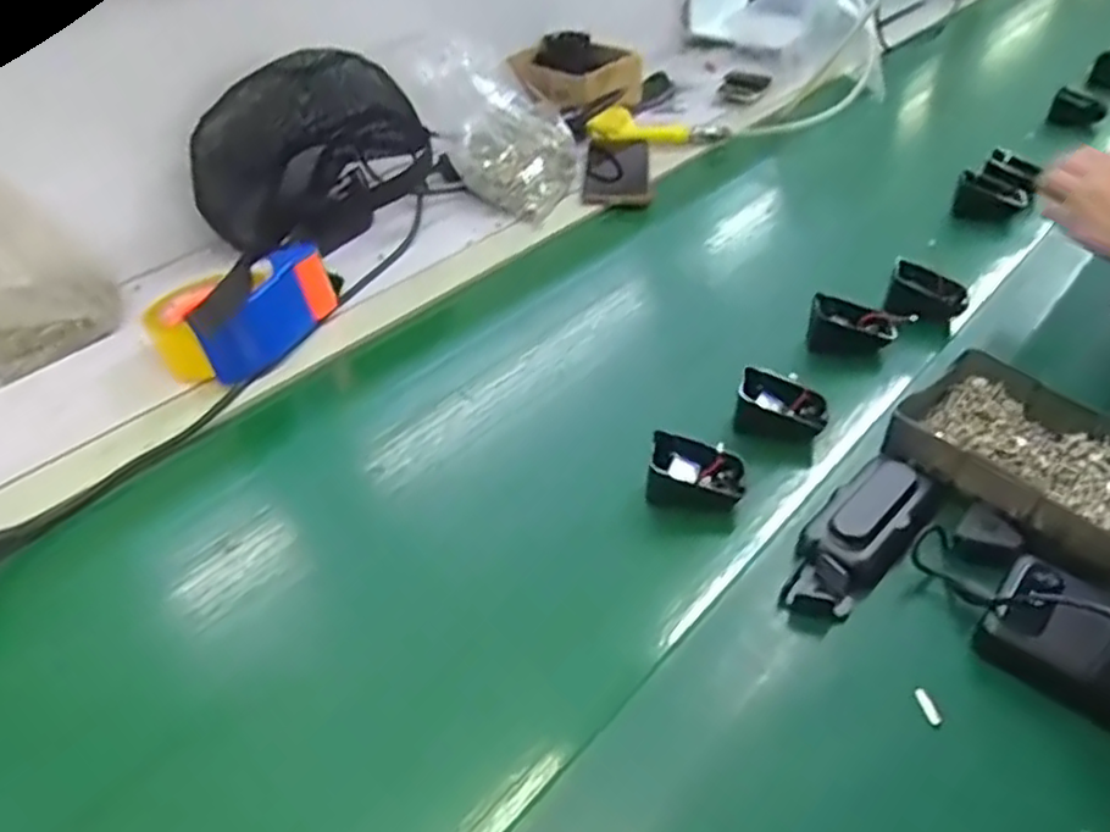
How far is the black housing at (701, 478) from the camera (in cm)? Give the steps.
Edges: (647, 472), (745, 472)
Physical size ≈ 6.7 cm
Apparent size = 745 − 647 = 98 px
Focal length ≈ 810 px
Distance = focal length × physical size / apparent size = 810 × 6.7 / 98 = 55.4 cm
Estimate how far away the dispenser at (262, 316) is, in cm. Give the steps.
Edges: (159, 356), (330, 275)
Physical size ≈ 16.8 cm
Apparent size = √((330 − 159)² + (356 − 275)²) = 189 px
Distance = focal length × physical size / apparent size = 810 × 16.8 / 189 = 72.0 cm
